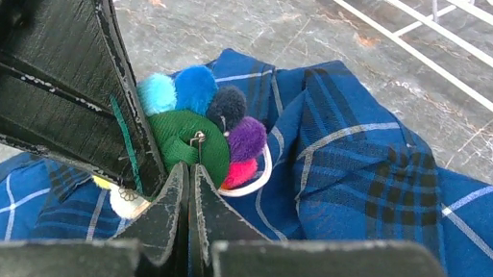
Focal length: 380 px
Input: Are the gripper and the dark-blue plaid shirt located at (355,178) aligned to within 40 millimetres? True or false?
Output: false
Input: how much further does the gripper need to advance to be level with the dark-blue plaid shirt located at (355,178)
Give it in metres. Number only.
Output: 0.017
